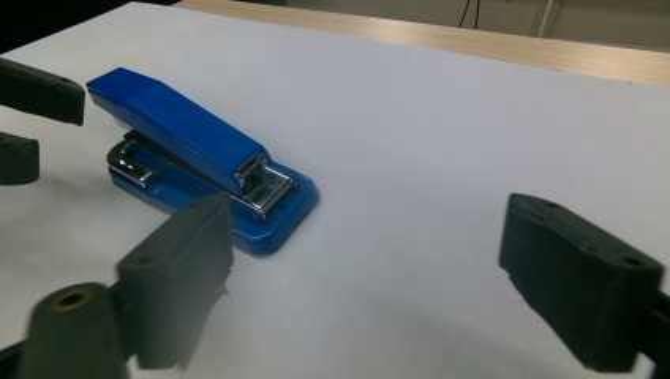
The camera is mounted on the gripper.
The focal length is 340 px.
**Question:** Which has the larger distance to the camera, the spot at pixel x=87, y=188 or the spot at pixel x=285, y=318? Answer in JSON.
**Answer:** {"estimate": "spot at pixel x=87, y=188"}

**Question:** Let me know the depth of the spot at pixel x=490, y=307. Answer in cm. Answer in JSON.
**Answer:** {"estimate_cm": 13.4}

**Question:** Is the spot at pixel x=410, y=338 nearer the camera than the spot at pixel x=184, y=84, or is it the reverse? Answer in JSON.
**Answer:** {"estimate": "spot at pixel x=410, y=338"}

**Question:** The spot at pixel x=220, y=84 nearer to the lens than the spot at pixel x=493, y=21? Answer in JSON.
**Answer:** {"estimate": true}

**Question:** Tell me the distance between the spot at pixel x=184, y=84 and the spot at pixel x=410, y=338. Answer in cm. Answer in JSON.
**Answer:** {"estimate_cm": 27.3}

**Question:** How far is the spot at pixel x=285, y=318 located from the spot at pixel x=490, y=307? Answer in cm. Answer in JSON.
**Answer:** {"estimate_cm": 8.2}

